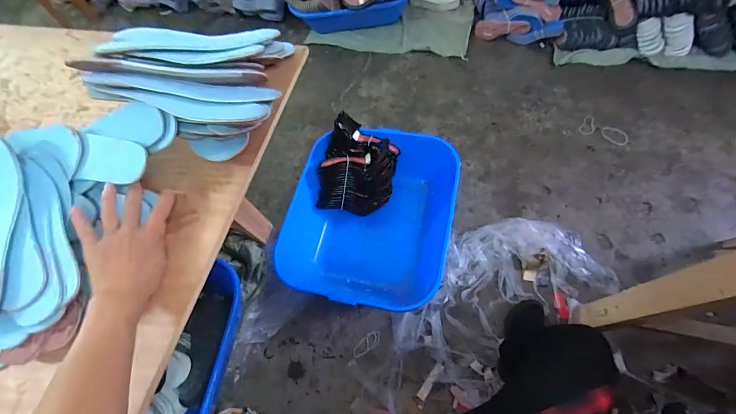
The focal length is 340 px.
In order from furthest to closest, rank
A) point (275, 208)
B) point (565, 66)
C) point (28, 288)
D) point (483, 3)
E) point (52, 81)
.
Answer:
point (483, 3) → point (565, 66) → point (275, 208) → point (52, 81) → point (28, 288)

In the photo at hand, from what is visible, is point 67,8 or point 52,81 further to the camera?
point 67,8

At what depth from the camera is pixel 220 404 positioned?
0.999 m

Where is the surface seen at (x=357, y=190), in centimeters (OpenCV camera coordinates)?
(-3.6, -5.7, 114.1)

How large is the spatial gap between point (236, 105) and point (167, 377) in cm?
78.6

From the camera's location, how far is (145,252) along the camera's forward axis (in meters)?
0.430

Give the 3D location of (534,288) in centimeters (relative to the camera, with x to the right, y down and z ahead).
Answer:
(52.4, 25.4, 105.3)

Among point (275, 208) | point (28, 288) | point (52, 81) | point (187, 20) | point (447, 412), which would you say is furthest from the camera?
point (187, 20)

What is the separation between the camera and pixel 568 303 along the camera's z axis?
3.373ft

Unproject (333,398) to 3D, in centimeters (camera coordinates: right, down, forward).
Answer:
(-10.2, 56.5, 99.0)

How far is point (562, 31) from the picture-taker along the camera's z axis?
142.7 cm

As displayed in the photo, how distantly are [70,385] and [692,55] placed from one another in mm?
2123

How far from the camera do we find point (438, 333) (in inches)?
39.87

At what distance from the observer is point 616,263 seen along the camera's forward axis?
107.9cm

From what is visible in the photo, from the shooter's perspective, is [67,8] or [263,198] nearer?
[263,198]

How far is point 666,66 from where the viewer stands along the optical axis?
144.1 centimetres

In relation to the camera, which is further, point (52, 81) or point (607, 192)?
point (607, 192)

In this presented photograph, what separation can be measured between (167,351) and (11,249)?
0.219 metres

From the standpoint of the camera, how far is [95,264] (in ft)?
1.336

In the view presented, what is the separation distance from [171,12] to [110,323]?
2.150 m

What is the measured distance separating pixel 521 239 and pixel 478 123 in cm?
50.8

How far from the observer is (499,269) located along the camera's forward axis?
1074 millimetres

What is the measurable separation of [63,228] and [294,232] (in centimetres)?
70.4
